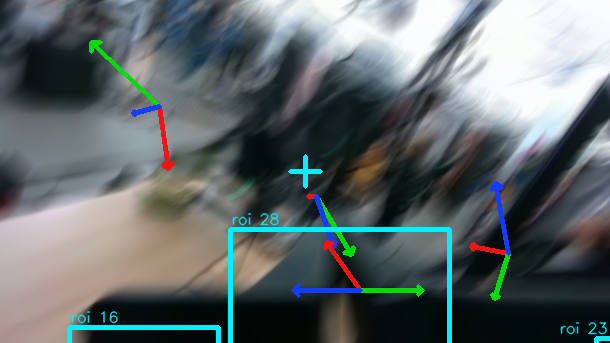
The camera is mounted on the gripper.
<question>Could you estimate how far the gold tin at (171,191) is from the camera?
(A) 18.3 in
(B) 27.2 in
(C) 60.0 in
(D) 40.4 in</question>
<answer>A</answer>
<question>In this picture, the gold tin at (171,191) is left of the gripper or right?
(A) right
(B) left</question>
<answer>B</answer>
